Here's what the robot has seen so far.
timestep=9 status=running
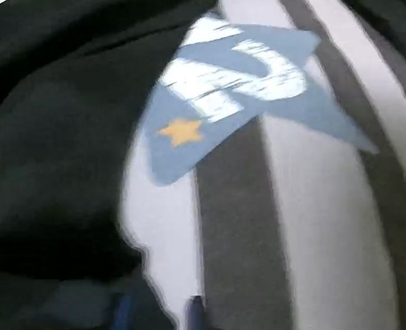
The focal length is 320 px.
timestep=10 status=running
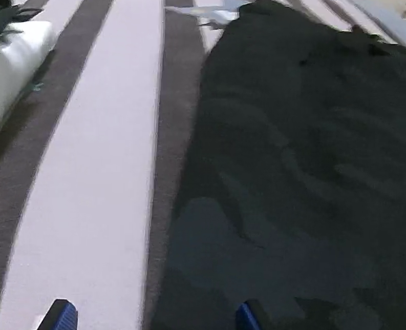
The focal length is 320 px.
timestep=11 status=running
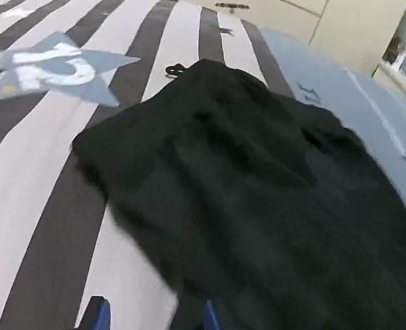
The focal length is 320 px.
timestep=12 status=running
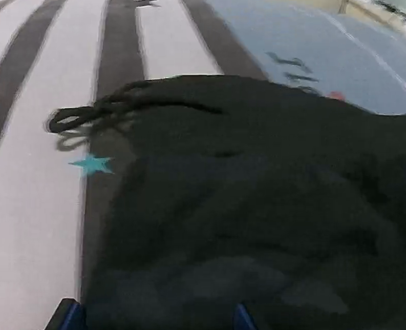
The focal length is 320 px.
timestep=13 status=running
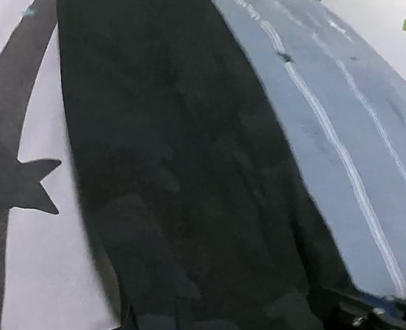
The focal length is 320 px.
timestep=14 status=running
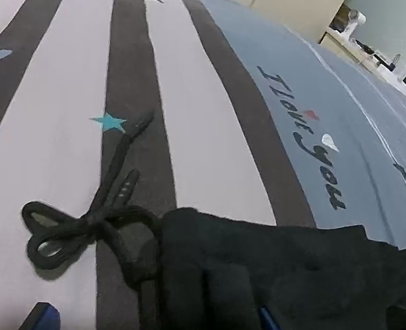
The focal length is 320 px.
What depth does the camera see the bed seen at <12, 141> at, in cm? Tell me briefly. About 14.9 cm from the camera.
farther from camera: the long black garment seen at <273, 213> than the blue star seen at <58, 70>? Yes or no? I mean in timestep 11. No
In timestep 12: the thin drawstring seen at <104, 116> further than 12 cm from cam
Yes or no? Yes
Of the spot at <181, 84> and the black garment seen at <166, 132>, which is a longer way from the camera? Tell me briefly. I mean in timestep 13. That's the spot at <181, 84>.
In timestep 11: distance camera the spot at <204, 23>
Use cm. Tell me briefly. Depth: 51.5 cm.
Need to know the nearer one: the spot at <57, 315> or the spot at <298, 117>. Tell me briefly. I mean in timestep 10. The spot at <57, 315> is nearer.
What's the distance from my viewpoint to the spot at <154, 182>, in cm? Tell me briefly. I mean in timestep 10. The camera is 14.9 cm from the spot at <154, 182>.
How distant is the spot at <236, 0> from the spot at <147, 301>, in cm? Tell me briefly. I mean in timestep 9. I get 21.1 cm.
